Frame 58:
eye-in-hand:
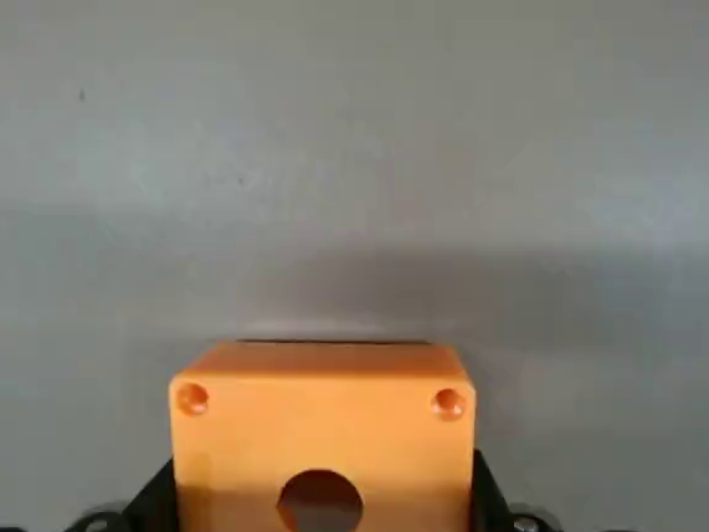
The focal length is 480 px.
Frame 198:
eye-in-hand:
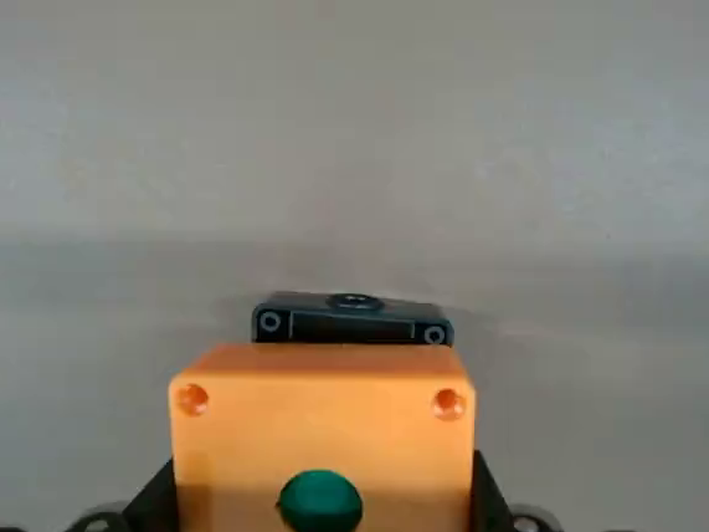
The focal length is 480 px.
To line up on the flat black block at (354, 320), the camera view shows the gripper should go up.
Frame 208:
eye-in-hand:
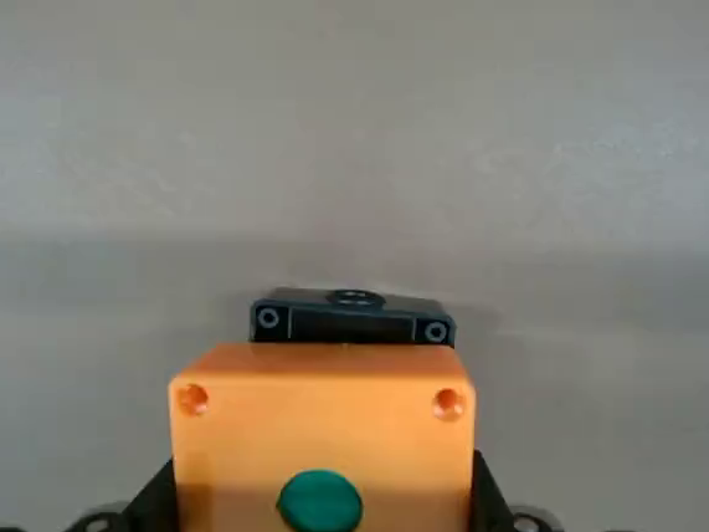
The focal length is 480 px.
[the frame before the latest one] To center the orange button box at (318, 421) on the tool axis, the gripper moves 0in left and 1in up.
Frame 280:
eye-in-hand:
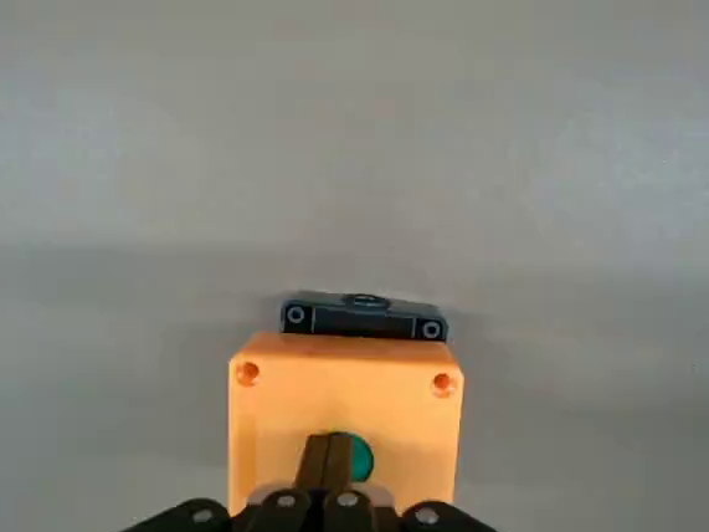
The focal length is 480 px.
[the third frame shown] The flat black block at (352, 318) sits 2in from the gripper's fingertips.
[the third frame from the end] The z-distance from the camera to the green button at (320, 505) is 5in.
